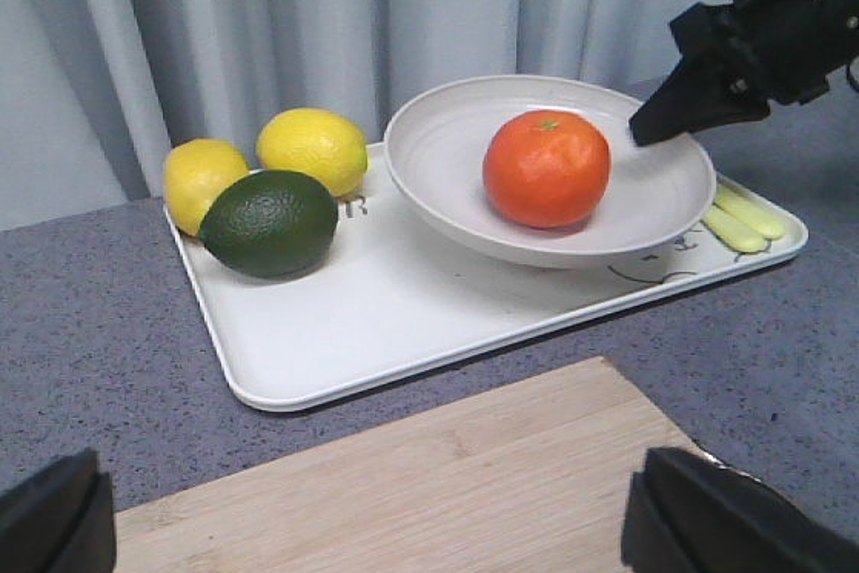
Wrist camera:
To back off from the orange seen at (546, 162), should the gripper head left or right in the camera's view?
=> Left
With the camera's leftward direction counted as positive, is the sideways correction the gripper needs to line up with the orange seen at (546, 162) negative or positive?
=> Negative
